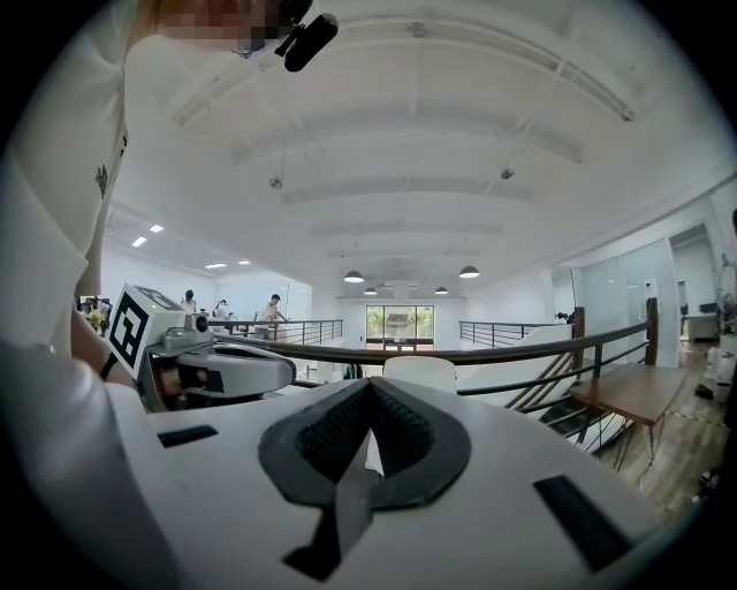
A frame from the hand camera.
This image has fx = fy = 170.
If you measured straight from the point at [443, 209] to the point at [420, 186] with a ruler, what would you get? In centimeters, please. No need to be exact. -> It's about 95 centimeters.
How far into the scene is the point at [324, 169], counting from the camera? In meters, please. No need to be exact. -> About 2.74 meters.
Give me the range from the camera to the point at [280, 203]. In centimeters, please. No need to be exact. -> That's 349 centimeters.
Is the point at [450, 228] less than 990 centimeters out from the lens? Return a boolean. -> True
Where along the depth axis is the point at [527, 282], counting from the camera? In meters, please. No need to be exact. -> 3.48 meters, roughly.
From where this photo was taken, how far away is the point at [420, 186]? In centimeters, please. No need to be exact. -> Somewhere near 314 centimeters.
